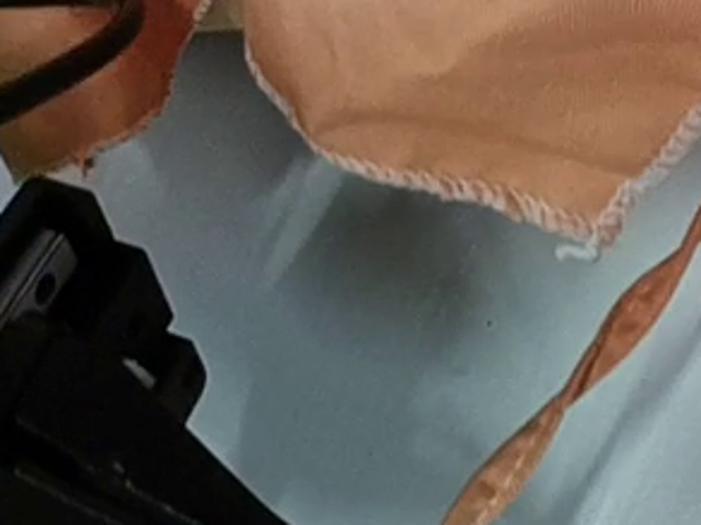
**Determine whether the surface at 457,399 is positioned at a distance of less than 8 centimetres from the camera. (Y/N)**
N.

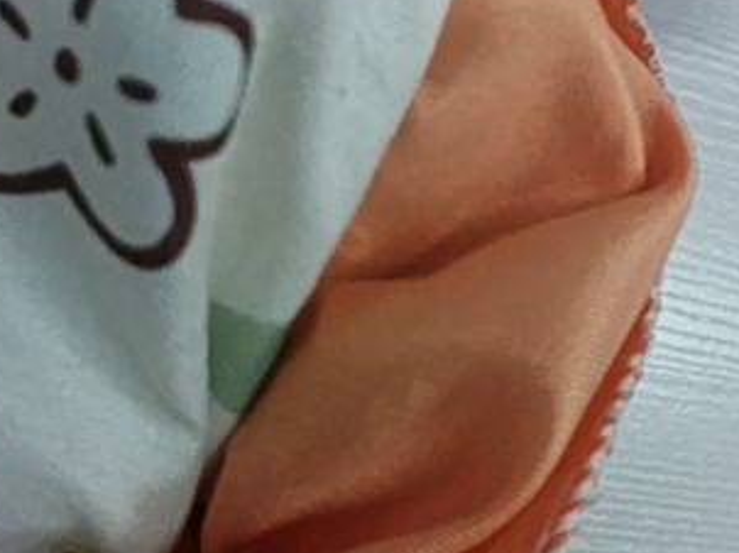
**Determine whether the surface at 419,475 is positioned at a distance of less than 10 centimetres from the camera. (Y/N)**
Y.

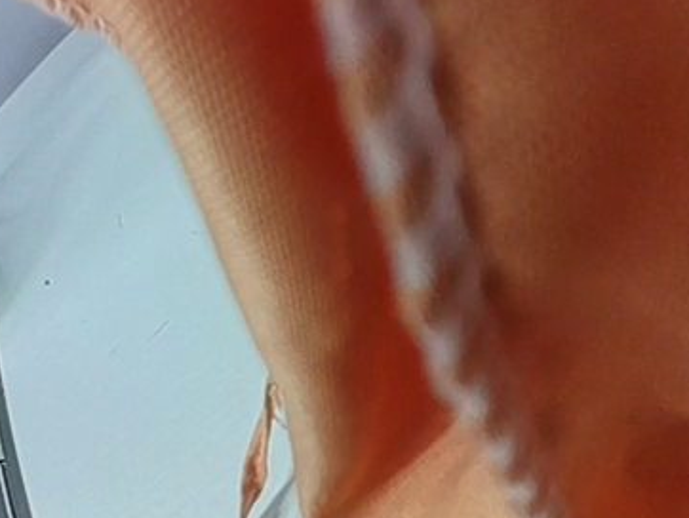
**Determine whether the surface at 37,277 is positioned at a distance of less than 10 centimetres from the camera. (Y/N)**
N.

